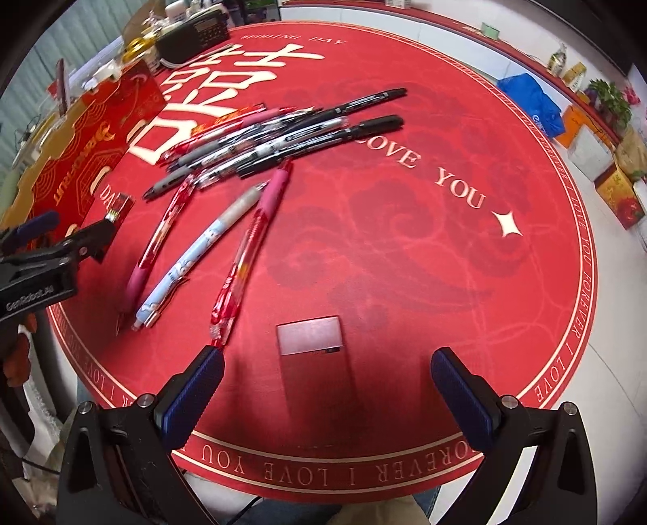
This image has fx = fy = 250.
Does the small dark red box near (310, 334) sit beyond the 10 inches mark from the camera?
No.

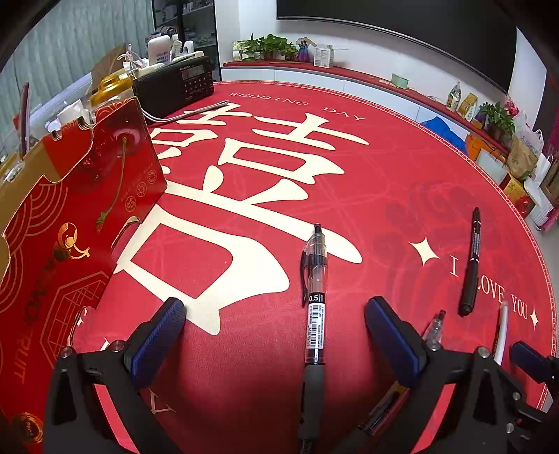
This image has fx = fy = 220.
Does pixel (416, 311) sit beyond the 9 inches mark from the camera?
No.

